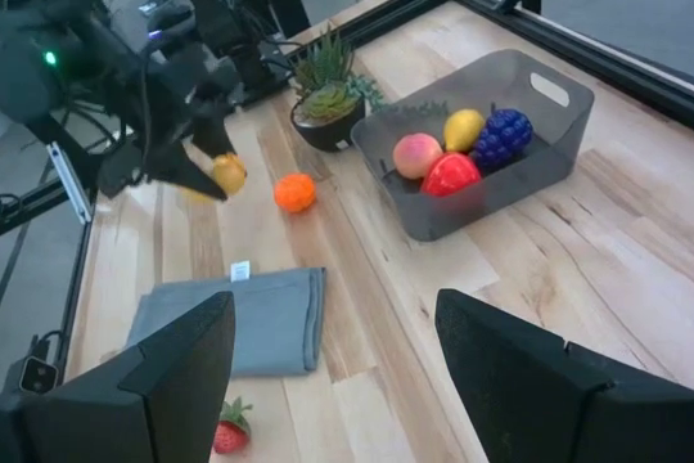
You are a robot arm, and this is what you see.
* **planar gripper move to the lemon seen at x=465, y=122:** right by 0.171 m, up by 0.010 m
* **distance, fingertips to the cloth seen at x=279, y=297:** 0.336 m
* **the red fruit seen at x=454, y=174 distance (gripper tips):** 0.331 m
* **the lemon seen at x=465, y=122 depth:** 0.452 m
